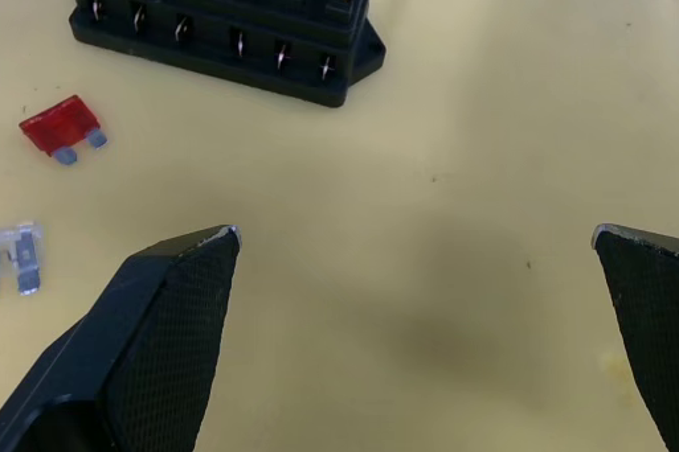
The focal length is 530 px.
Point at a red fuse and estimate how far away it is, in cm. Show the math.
Position in the image: (61, 128)
Endpoints: (38, 147), (95, 117)
Apparent span = √((95 − 38)² + (147 − 117)²) = 64 px
Real span ≈ 1.9 cm
Depth = focal length × real span ÷ apparent span = 530 × 1.9 ÷ 64 = 15.7 cm
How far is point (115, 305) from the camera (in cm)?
6.5
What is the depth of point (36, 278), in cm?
13.8
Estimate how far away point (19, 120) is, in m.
0.165
